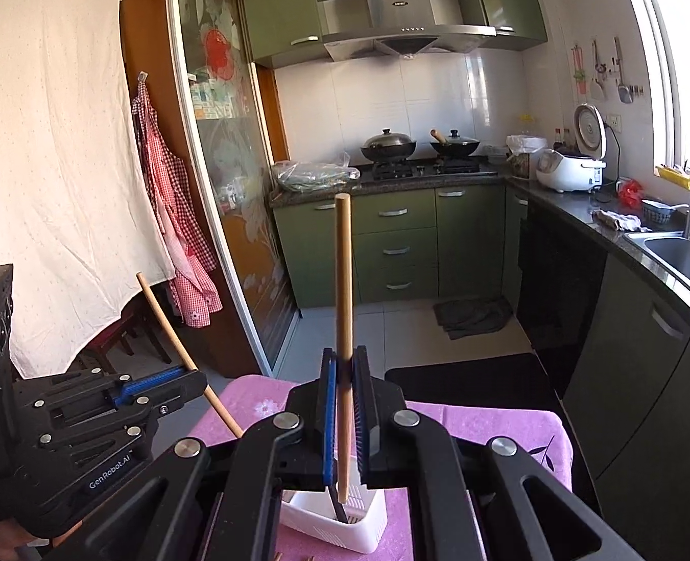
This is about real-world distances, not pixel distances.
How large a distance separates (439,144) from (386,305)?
1046mm

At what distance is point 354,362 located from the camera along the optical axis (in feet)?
0.367

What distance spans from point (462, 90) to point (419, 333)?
1608 mm

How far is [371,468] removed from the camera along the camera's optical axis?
0.066 metres

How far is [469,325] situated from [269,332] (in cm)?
109.4

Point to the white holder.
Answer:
(342, 514)

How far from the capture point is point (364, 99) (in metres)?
1.812

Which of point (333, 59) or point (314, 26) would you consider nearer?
point (314, 26)

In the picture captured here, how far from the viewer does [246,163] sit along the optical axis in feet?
4.774

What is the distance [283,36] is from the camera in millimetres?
1331

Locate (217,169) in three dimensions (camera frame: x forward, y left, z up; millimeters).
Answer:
(1174, 528, 463)

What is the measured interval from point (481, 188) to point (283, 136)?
131.5 cm

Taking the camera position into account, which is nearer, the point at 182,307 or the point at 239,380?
the point at 239,380

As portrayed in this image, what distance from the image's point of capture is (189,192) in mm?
1116

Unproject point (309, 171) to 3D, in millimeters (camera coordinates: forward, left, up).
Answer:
(1625, 191, 586)

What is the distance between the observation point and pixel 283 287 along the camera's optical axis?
185.0 cm

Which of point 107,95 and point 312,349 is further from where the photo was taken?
point 312,349

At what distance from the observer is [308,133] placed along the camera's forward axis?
1950 millimetres
